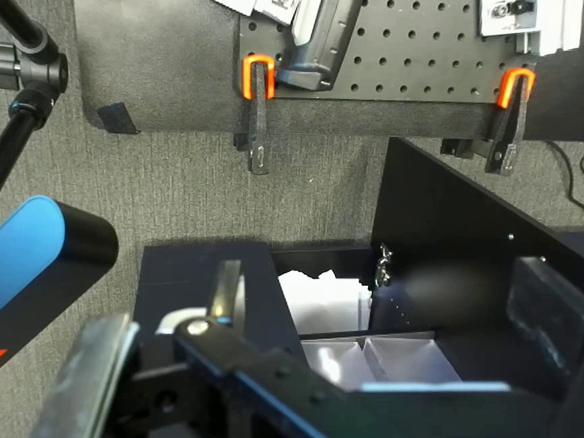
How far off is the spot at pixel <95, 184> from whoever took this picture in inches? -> 50.4 inches.
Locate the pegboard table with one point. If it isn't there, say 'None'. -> <399, 64>
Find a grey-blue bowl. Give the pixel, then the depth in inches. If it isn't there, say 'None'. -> None
